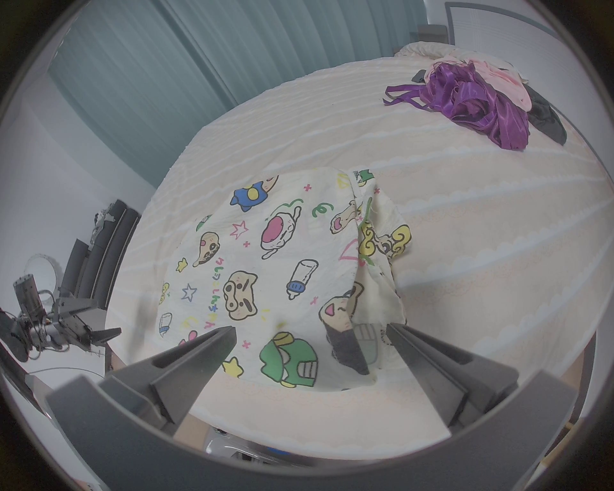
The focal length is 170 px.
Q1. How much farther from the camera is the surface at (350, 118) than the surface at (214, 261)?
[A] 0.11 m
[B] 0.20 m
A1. [A]

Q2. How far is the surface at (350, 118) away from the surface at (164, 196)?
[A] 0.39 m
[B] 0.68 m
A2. [B]

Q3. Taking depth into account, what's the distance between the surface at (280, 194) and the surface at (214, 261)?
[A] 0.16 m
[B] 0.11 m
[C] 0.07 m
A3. [B]

